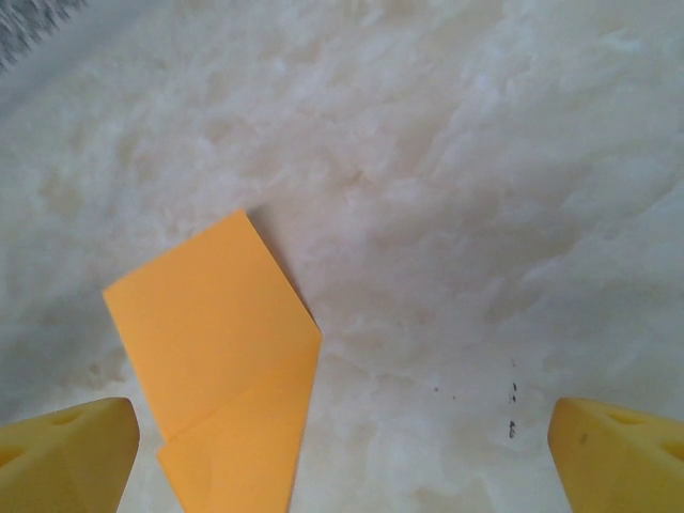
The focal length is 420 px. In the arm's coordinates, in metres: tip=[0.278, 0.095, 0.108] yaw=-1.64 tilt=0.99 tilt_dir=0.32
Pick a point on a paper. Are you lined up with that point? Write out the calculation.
Paper: pixel (221, 339)
Spot straight below the gripper: (463, 436)
Offset right in the picture ≈ -0.120 m
Offset up in the picture ≈ 0.051 m
Picture right, in the arm's axes = (cos(yaw), sin(yaw)) = (cos(-1.64), sin(-1.64)) = (-0.069, -0.998)
Picture up, in the arm's axes = (-sin(yaw), cos(yaw)) = (0.998, -0.069)
Move = offset right · picture right + offset up · picture up = -0.120 · (-0.069, -0.998) + 0.051 · (0.998, -0.069) = (0.059, 0.116) m
New position = tip + move = (0.278, 0.095) + (0.059, 0.116) = (0.337, 0.211) m
Length of the move = √(0.059² + 0.116²) = 0.130 m
Lined up (within 0.02 m)? 0.130 ≥ 0.02, so no
